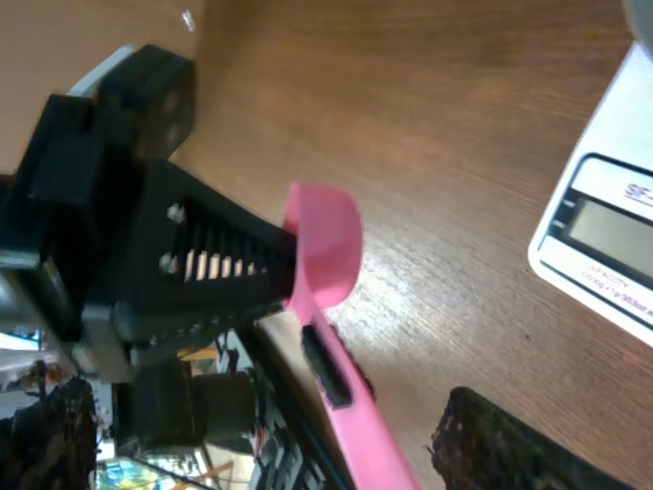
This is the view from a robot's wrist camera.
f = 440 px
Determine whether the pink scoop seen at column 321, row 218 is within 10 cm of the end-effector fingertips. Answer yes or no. Yes.
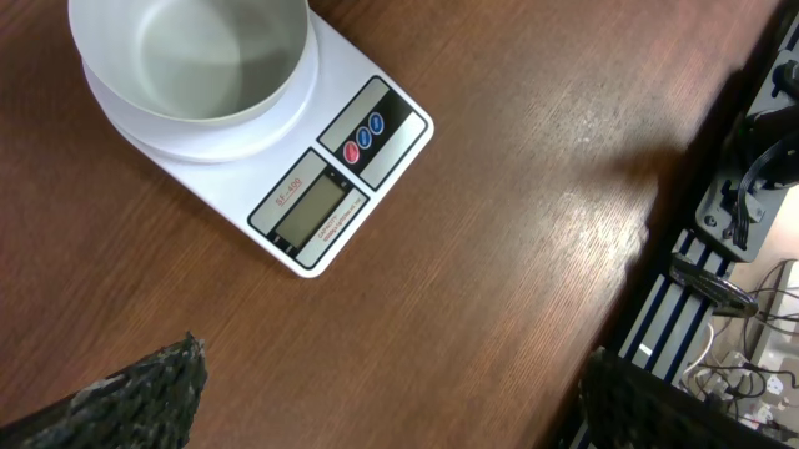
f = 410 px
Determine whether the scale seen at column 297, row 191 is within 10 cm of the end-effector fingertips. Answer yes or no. No.
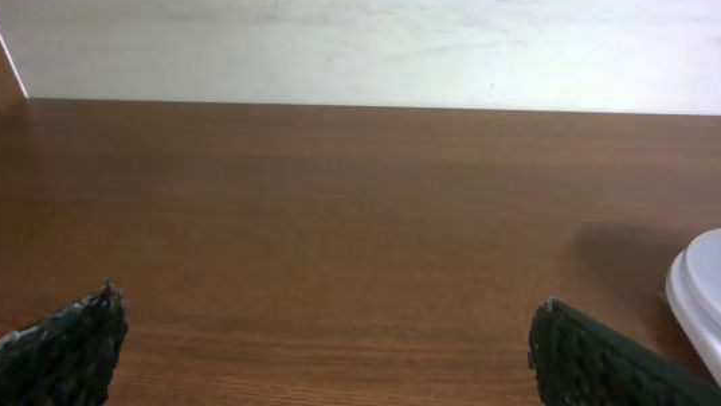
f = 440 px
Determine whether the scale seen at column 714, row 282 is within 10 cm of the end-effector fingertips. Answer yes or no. No.
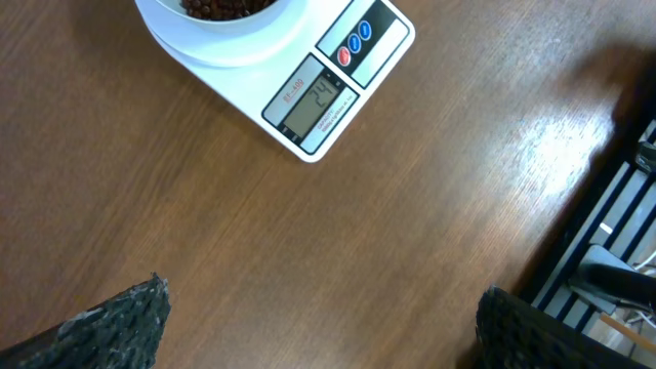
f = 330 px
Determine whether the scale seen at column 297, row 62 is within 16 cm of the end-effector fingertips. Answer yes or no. No.
